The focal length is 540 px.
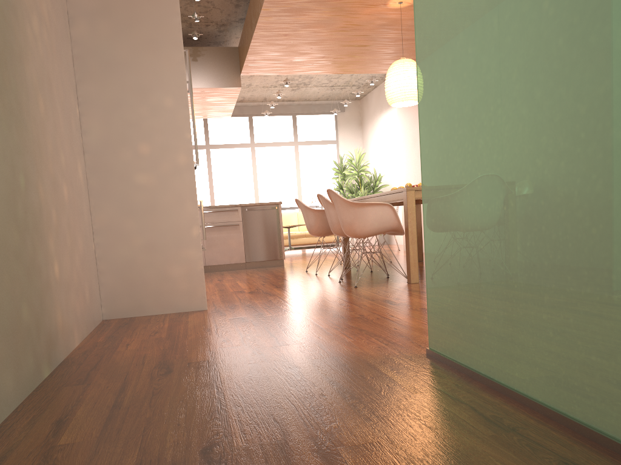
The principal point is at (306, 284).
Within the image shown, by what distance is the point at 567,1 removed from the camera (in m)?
1.25

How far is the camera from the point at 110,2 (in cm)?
355

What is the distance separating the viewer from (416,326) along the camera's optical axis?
110 inches

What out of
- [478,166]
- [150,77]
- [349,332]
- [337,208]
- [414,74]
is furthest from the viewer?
[414,74]

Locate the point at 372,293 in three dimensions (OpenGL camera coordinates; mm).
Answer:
(506, -73, -4101)

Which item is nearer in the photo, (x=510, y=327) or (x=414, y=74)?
(x=510, y=327)

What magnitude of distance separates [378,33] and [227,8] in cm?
200

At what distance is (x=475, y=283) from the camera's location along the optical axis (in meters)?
1.78

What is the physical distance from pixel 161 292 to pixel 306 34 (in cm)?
407

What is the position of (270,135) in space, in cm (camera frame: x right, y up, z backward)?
(-82, 345, -1235)

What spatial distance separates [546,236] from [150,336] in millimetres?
2243

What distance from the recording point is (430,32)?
1.93 metres

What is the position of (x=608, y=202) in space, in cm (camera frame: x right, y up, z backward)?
(67, 18, -119)

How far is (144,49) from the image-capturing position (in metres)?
3.62

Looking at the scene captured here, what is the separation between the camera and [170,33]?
3.64 m

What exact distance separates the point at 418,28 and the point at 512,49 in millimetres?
653

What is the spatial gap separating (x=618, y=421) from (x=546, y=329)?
0.99ft

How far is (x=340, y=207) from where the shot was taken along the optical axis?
4.65m

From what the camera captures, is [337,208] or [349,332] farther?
[337,208]

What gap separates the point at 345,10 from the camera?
5.70 metres

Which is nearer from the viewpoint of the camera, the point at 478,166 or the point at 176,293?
the point at 478,166

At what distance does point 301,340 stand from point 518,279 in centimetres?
129

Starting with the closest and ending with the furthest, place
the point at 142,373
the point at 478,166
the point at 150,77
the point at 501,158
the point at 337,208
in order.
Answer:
the point at 501,158
the point at 478,166
the point at 142,373
the point at 150,77
the point at 337,208
